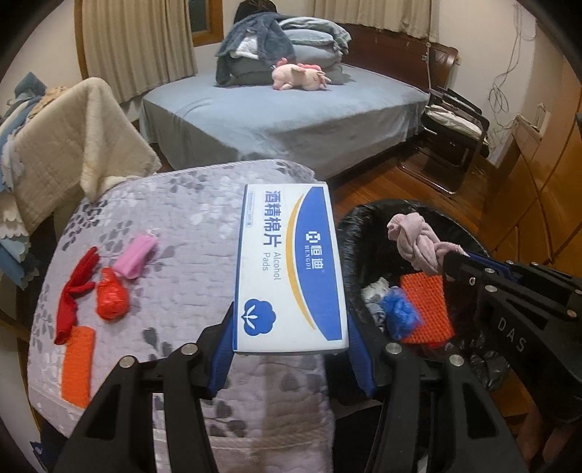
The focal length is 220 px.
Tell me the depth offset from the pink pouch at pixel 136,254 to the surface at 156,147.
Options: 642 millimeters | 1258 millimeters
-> 1258 millimeters
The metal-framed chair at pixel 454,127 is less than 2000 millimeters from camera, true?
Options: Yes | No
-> Yes
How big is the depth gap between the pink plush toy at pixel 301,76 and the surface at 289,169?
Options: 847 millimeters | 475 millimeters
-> 475 millimeters
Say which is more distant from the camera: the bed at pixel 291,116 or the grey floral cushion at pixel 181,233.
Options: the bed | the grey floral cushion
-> the bed
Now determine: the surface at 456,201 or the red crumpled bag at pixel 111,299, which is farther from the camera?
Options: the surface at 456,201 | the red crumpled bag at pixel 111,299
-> the surface at 456,201
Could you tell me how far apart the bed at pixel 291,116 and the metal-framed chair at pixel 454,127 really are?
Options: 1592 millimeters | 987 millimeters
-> 987 millimeters
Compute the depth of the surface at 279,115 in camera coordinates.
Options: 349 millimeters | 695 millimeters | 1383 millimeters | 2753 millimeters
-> 695 millimeters
